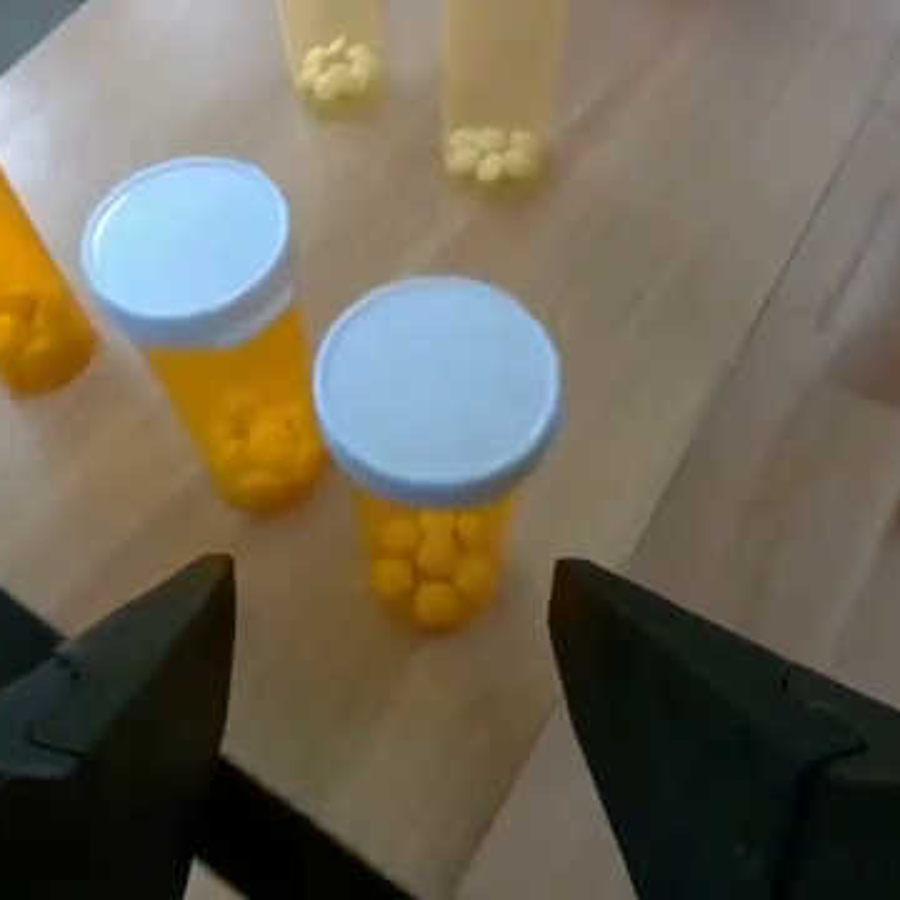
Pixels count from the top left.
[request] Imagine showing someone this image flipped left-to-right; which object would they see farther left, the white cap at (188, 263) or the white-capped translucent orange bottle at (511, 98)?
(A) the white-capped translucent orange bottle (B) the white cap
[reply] (A)
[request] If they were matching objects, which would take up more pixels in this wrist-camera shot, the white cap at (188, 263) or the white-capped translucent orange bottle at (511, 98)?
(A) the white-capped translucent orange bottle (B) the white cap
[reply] (B)
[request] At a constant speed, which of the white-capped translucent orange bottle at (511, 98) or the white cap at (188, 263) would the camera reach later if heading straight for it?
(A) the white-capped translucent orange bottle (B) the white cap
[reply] (A)
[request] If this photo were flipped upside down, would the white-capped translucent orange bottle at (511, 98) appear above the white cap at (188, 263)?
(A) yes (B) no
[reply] (B)
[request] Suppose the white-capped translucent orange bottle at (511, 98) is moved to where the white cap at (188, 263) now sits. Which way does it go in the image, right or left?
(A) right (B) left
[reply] (B)
